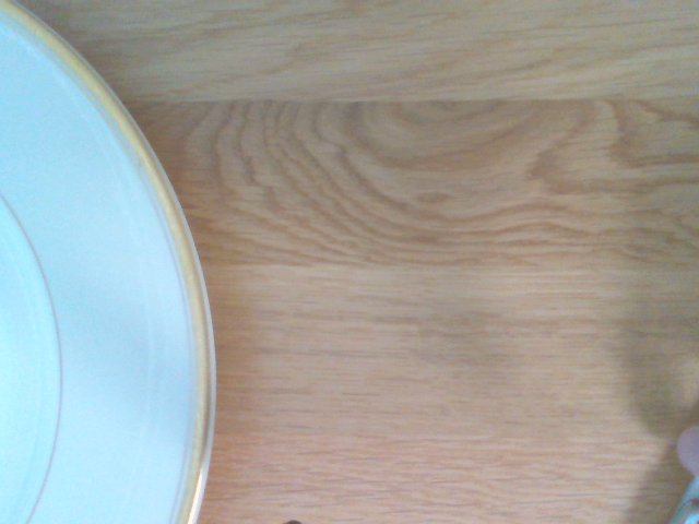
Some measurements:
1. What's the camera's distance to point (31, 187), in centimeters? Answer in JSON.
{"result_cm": 19.5}
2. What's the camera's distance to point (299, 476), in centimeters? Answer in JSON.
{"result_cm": 19.5}
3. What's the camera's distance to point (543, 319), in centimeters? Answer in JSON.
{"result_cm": 19.5}
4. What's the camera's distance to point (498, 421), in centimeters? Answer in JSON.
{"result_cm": 19.4}
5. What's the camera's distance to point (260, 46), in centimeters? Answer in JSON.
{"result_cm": 20.2}
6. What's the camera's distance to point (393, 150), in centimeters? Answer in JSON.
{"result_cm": 19.9}
